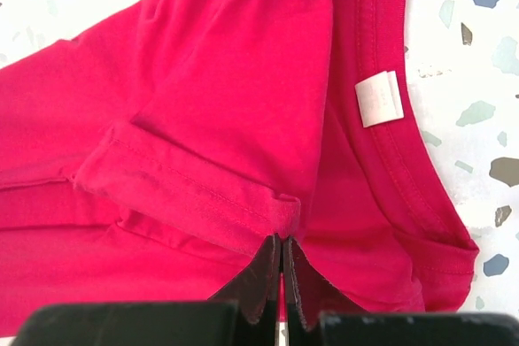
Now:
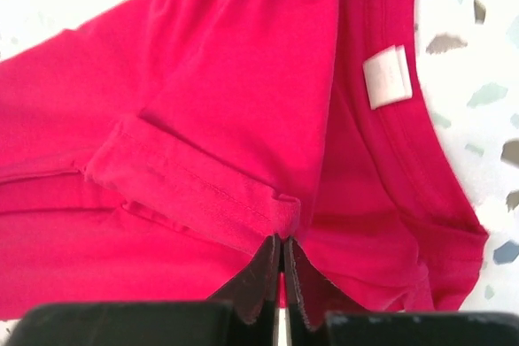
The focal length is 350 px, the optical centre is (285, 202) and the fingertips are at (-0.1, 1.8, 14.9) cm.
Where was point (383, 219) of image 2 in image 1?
[377, 236]
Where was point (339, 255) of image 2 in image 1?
[336, 269]
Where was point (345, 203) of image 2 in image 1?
[340, 218]
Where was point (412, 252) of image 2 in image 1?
[406, 268]
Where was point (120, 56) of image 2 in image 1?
[112, 65]
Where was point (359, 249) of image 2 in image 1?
[355, 263]
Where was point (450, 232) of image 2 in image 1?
[442, 247]
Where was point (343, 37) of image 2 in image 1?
[335, 56]
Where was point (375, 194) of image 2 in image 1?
[369, 210]
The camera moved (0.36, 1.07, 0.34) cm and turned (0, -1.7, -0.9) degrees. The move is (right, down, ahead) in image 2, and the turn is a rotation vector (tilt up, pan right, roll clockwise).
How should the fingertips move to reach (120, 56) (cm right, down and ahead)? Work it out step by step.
Same point in image 1: (112, 65)
Lens distortion: small
With the camera's turn undone = (112, 65) rotated by (0, 1.7, 0.9) degrees = (127, 64)
Parallax in y = 64 - 56 = 8 px, too small to triangulate
Depth: about 23.6 cm
Right of the camera: about -11.2 cm
Down from the camera: about -10.0 cm
Offset = (right, down, depth) - fingertips = (-11.2, -10.0, 23.6) - (-0.1, 1.8, 14.9) = (-11.1, -11.8, 8.7) cm
Would the fingertips close on that exact spot? no
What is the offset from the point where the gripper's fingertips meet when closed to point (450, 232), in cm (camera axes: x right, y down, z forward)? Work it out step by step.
Same point in image 1: (442, 247)
Lens distortion: small
With the camera's turn undone = (442, 247) rotated by (0, 1.7, 0.9) degrees = (454, 250)
Parallax in y = 250 - 232 = 18 px
Pixels from centre = 250 - 202 = 48 px
Depth = (focal length * move down - pixels from centre * move ahead) / parallax = (350 * 1.07 - 48 * 0.34) / 18 = (374.5 - 16.32) / 18 = 358.18 / 18 = 19.9 cm
Right of the camera = (x - centre x) * depth / focal length = (450 - 285) * 19.9 / 350 = 9.4 cm
Down from the camera = (y - centre y) * depth / focal length = (232 - 202) * 19.9 / 350 = 1.7 cm
Offset = (right, down, depth) - fingertips = (9.4, 1.7, 19.9) - (-0.1, 1.8, 14.9) = (9.5, -0.1, 5.0) cm
Would the fingertips close on that exact spot? no
